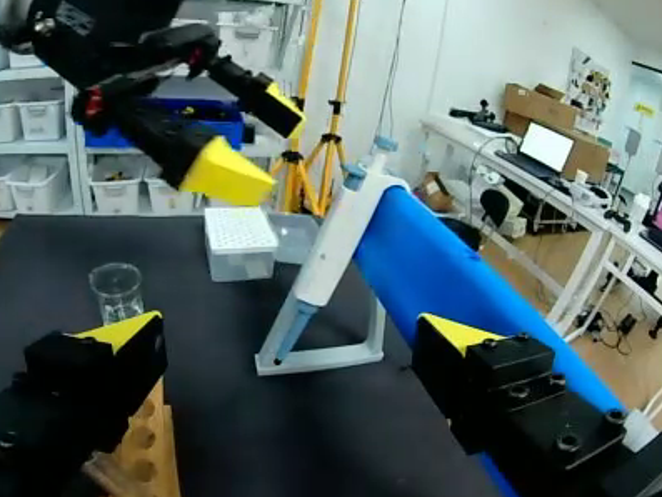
**Question:** Find the depth of the spot at pixel (x=267, y=232).
**Answer:** 1.8 ft

**Question:** Find the depth of the spot at pixel (x=324, y=479).
**Answer:** 1.0 ft

**Question:** Find the depth of the spot at pixel (x=556, y=195).
**Answer:** 4.6 ft

